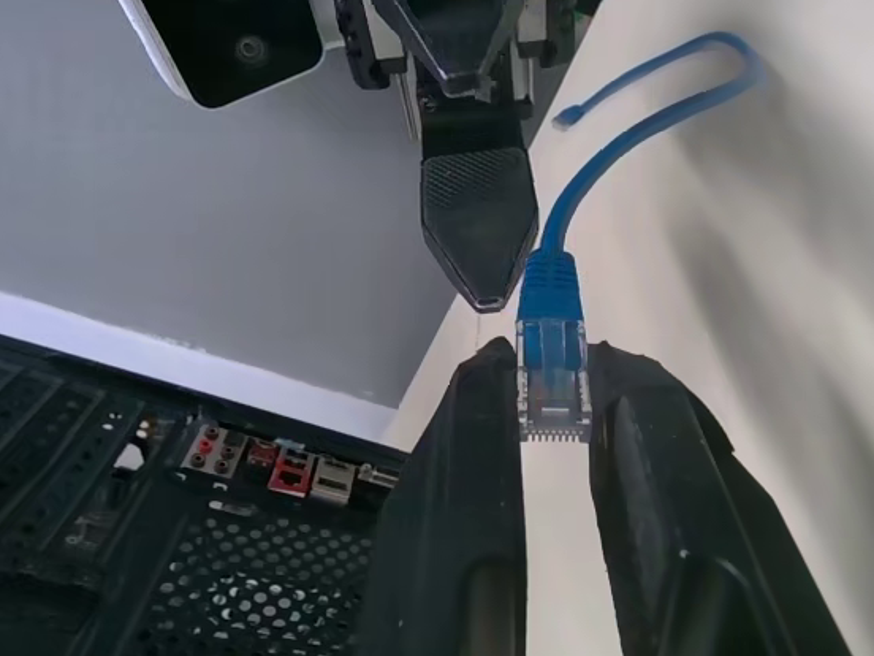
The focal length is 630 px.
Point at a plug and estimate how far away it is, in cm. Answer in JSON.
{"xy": [554, 400], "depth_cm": 9.0}
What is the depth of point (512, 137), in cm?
16.3
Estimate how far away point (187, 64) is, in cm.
16.3
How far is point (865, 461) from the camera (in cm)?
14.2
